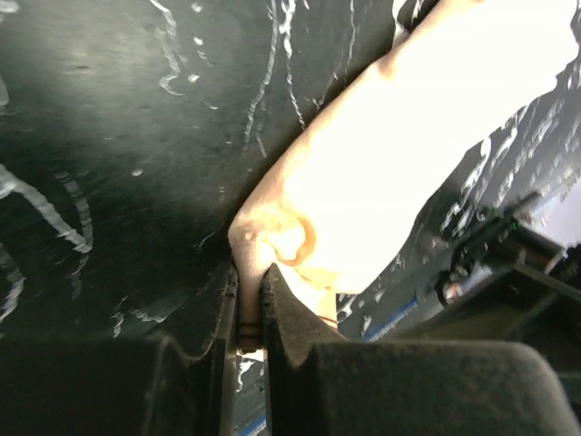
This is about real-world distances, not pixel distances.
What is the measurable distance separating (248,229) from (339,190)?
37 millimetres

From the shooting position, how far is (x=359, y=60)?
145mm

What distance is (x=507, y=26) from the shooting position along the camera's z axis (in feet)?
0.538

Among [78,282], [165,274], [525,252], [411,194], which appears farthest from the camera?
[525,252]

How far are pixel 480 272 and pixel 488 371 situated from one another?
1.599 ft

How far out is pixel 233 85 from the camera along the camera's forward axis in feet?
0.369

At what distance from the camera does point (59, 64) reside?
0.078 meters

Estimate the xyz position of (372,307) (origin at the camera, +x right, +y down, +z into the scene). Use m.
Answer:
(0.065, 0.072, 0.322)

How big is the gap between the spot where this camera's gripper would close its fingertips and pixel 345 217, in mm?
41

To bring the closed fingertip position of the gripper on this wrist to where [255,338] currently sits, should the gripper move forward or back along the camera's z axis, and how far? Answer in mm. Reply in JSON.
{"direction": "back", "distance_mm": 22}

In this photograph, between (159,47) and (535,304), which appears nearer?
(159,47)

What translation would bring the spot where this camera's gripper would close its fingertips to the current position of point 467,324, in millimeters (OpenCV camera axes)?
(94, 29, 34)

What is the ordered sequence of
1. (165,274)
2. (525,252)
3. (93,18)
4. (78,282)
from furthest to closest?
(525,252) > (165,274) > (78,282) > (93,18)

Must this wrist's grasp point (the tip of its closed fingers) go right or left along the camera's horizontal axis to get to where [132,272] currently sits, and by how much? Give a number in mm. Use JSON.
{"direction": "left", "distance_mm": 35}

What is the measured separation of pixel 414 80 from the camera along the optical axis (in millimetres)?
149

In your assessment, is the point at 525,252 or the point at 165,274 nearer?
the point at 165,274

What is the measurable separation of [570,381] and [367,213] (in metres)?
0.097

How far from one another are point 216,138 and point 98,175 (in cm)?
3.7

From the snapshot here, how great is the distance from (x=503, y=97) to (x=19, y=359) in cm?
20.1

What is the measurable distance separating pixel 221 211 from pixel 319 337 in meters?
0.070

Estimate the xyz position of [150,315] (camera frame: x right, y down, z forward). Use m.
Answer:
(-0.051, 0.036, 0.139)

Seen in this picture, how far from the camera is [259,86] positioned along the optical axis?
11.9 cm

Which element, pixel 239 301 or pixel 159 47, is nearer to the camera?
pixel 159 47

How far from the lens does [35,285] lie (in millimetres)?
100

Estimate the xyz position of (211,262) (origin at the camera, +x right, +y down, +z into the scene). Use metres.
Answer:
(-0.030, 0.017, 0.147)

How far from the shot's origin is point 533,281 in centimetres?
19.1

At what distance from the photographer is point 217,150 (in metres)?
0.121
